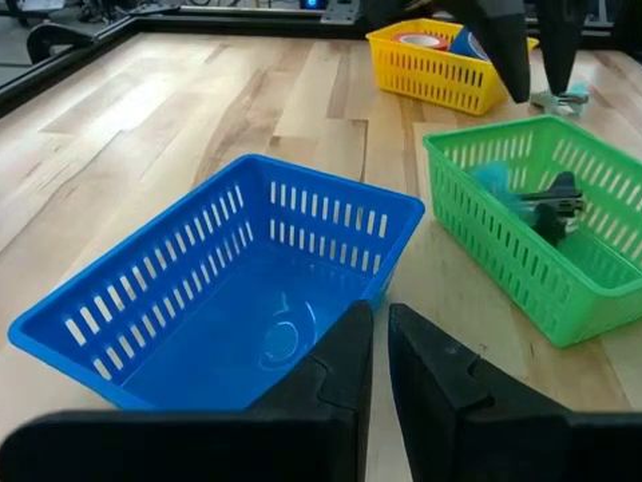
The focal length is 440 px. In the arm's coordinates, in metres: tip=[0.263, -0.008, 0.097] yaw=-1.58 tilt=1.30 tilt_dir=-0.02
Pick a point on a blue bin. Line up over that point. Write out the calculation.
Blue bin: at (224, 289)
Going straight down, the gripper lands: below the picture
Error right in the picture ≈ -0.077 m
Error up in the picture ≈ 0.115 m
Picture right, in the arm's axes = (cos(yaw), sin(yaw)) = (cos(-1.58), sin(-1.58)) = (-0.009, -1.000)
Picture up, in the arm's axes = (-sin(yaw), cos(yaw)) = (1.000, -0.009)
Move = error right · picture right + error up · picture up = -0.077 · (-0.009, -1.000) + 0.115 · (1.000, -0.009) = (0.116, 0.076) m
Goal = tip + move = (0.263, -0.008) + (0.116, 0.076) = (0.379, 0.068) m
Distance to move = √(0.116² + 0.076²) = 0.139 m
Lined up before the move (within 0.02 m)? 0.139 ≥ 0.02, so no
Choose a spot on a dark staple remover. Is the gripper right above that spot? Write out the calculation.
Dark staple remover: at (551, 200)
Going straight down, the gripper lands: below the picture
Error right in the picture ≈ 0.125 m
Error up in the picture ≈ 0.164 m
Picture right, in the arm's axes = (cos(yaw), sin(yaw)) = (cos(-1.58), sin(-1.58)) = (-0.009, -1.000)
Picture up, in the arm's axes = (-sin(yaw), cos(yaw)) = (1.000, -0.009)
Move = error right · picture right + error up · picture up = 0.125 · (-0.009, -1.000) + 0.164 · (1.000, -0.009) = (0.163, -0.126) m
Goal = tip + move = (0.263, -0.008) + (0.163, -0.126) = (0.426, -0.134) m
Distance to move = √(0.163² + (-0.126)²) = 0.206 m
Lined up (within 0.02 m)? 0.206 ≥ 0.02, so no
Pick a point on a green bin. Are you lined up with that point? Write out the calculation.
Green bin: at (605, 255)
Going straight down, the gripper lands: below the picture
Error right in the picture ≈ 0.165 m
Error up in the picture ≈ 0.149 m
Picture right, in the arm's axes = (cos(yaw), sin(yaw)) = (cos(-1.58), sin(-1.58)) = (-0.009, -1.000)
Picture up, in the arm's axes = (-sin(yaw), cos(yaw)) = (1.000, -0.009)
Move = error right · picture right + error up · picture up = 0.165 · (-0.009, -1.000) + 0.149 · (1.000, -0.009) = (0.148, -0.166) m
Goal = tip + move = (0.263, -0.008) + (0.148, -0.166) = (0.411, -0.174) m
Distance to move = √(0.148² + (-0.166)²) = 0.222 m
Lined up (within 0.02 m)? 0.222 ≥ 0.02, so no
